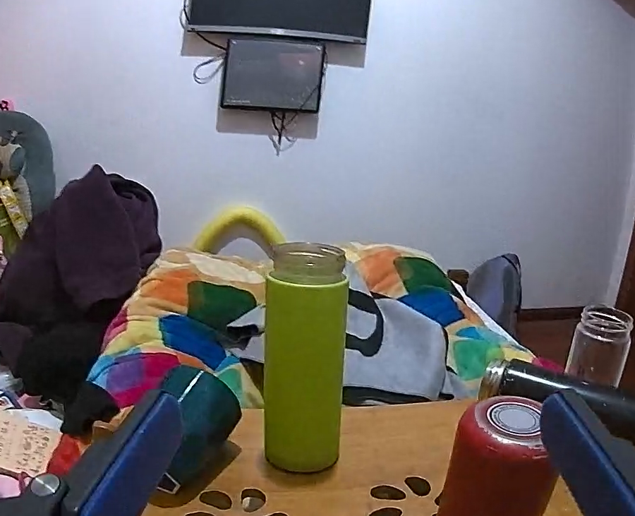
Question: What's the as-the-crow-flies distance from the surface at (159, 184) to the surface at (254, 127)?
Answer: 1.5 ft

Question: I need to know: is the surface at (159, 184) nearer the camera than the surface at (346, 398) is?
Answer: no

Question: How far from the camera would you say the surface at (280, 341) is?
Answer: 1.0 ft

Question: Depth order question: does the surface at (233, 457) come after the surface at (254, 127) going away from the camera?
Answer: no

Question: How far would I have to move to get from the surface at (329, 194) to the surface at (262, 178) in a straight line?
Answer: 1.0 ft

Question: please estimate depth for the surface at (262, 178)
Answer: 5.9 ft

